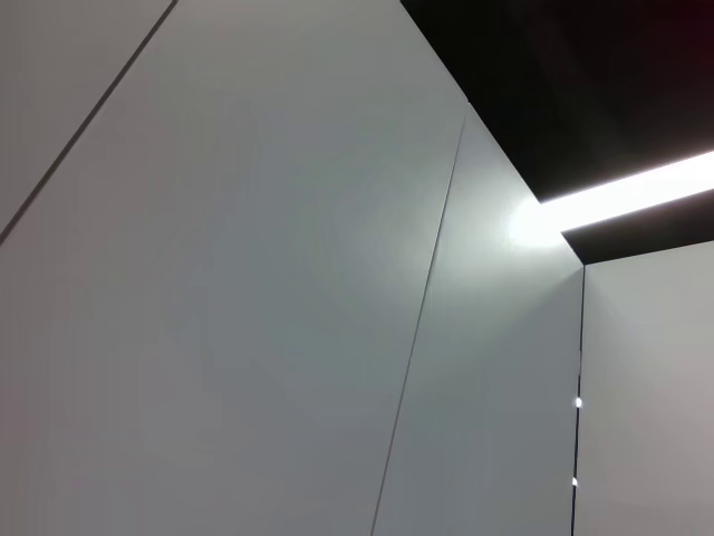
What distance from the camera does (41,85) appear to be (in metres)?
0.475

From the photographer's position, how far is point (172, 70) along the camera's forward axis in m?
0.567

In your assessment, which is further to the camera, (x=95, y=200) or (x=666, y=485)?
(x=666, y=485)

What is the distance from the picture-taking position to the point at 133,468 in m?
0.468

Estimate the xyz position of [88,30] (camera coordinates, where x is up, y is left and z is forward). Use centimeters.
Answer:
(18.0, 19.5, 51.4)

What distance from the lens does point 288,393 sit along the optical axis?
1.935ft

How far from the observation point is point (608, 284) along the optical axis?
1149mm

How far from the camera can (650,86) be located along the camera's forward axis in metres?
2.663

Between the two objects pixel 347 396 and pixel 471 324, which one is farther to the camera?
pixel 471 324

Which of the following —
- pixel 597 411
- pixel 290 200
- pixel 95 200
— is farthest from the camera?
pixel 597 411

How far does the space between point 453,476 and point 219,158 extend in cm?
42.9

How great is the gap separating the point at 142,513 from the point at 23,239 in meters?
0.199

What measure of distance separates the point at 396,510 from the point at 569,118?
8.668 ft

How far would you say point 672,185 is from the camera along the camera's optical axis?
2.617 metres

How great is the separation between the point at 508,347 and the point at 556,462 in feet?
0.596

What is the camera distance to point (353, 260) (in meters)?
0.695

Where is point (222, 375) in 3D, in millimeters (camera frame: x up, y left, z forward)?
(-83, 101, 540)

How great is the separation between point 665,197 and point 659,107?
371 mm

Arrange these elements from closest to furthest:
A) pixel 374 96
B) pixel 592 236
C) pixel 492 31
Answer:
pixel 374 96
pixel 492 31
pixel 592 236

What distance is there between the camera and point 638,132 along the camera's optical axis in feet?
9.496

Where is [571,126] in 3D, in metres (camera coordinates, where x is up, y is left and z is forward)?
(0.635, -0.977, 3.012)

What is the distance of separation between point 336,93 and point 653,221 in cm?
274.2

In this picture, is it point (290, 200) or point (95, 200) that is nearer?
point (95, 200)
